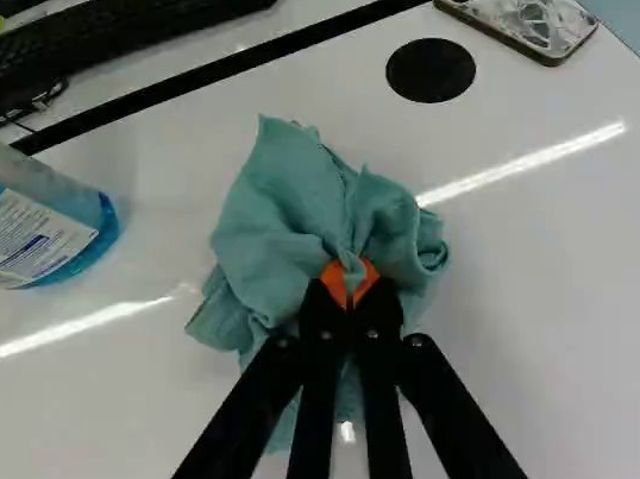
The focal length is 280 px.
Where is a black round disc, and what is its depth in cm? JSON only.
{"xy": [430, 70], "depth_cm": 29.2}
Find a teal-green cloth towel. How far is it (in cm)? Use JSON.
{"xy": [301, 210], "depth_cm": 15.1}
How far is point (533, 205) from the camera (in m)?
0.23
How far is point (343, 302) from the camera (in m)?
0.12
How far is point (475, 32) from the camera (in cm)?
30.7
